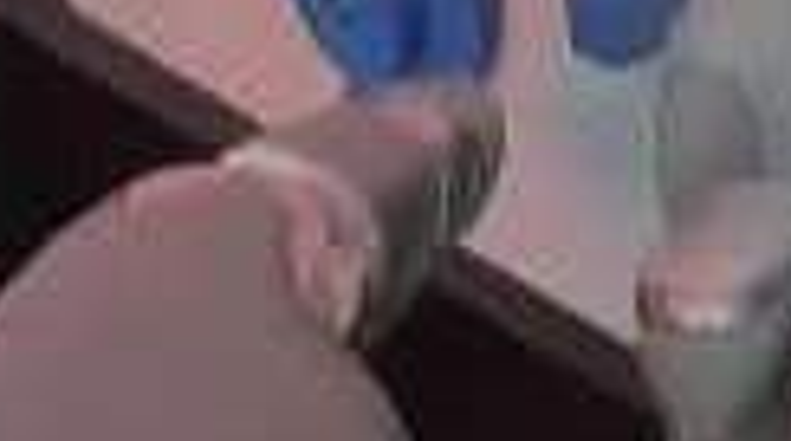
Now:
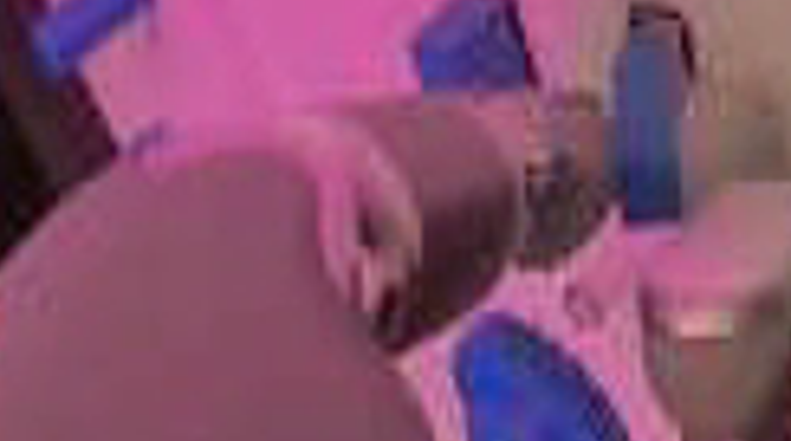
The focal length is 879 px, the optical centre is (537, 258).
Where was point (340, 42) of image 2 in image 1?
out of view
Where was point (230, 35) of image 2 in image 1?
out of view
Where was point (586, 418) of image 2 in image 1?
out of view
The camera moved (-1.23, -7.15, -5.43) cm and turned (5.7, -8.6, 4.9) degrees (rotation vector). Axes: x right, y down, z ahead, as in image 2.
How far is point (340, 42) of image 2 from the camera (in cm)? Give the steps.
Match in image 1: out of view, so can't triangulate
Depth by eye ≈ 20.5 cm
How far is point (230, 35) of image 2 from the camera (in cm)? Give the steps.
Match in image 1: out of view, so can't triangulate
Depth by eye ≈ 23.8 cm
